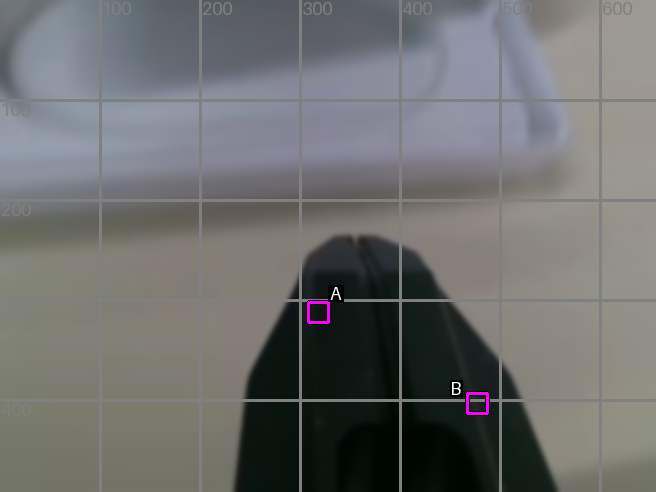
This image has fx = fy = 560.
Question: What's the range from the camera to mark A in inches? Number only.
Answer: 3

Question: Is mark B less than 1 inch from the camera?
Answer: No

